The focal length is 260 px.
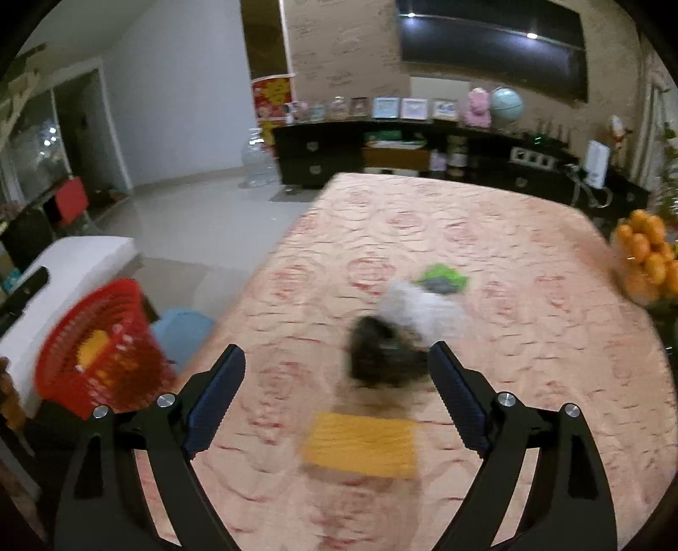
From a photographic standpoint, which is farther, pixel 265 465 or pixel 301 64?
pixel 301 64

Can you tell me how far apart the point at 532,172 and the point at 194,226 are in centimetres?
192.2

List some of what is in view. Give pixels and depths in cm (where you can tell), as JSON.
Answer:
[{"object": "blue stool", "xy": [182, 331], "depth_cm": 42.6}, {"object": "green wrapper", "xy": [440, 274], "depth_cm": 27.5}, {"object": "pink rose-patterned cloth", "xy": [487, 237], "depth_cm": 36.7}, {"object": "yellow foam net", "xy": [360, 445]}]

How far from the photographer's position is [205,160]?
207.9 centimetres

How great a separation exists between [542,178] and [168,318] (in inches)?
61.02

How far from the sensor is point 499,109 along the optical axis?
928 millimetres

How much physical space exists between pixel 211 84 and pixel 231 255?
1.654 meters

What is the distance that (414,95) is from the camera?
50.33 inches

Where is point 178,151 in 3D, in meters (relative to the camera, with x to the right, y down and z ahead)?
(-1.615, -1.305, 2.076)

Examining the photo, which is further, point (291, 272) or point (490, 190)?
point (490, 190)

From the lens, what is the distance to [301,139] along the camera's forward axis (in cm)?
129.2

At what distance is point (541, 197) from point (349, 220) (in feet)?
3.911

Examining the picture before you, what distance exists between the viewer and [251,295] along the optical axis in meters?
0.315

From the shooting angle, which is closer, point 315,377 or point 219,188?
point 315,377

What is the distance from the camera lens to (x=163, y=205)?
191.2 cm

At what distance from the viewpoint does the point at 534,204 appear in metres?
0.458

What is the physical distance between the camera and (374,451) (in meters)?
0.151

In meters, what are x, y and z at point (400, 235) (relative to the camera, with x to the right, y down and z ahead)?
(0.096, -0.065, 0.384)
